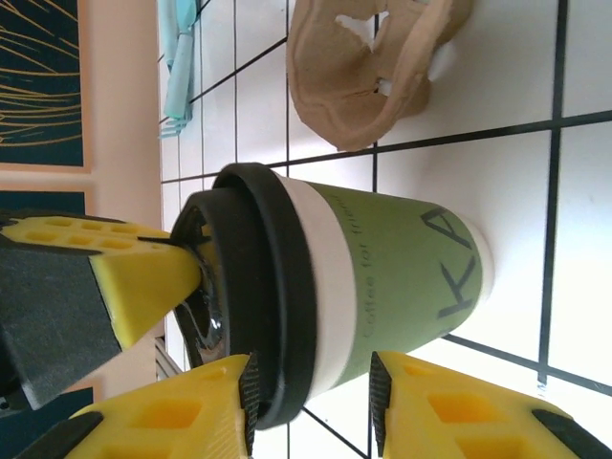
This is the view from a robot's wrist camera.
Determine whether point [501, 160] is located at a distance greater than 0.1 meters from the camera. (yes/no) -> Yes
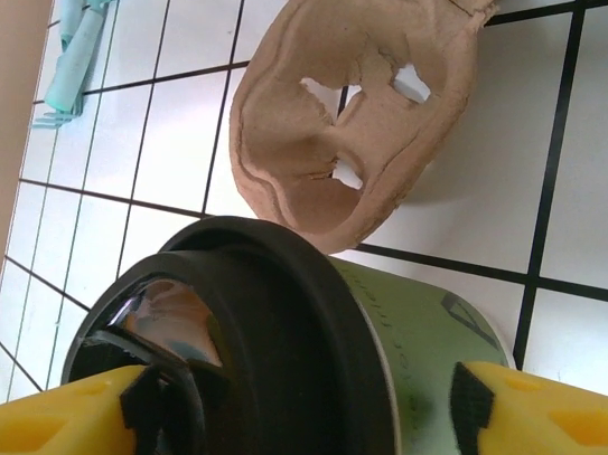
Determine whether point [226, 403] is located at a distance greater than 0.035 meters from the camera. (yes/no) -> Yes
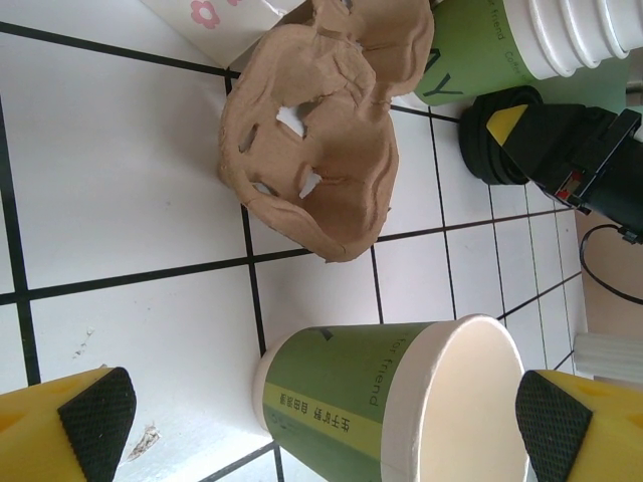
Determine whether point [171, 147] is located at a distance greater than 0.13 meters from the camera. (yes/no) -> Yes
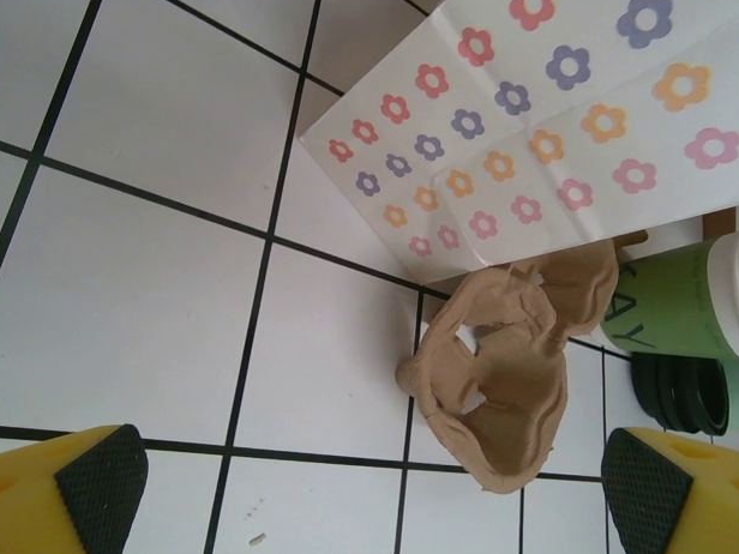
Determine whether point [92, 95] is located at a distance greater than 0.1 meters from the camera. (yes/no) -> Yes
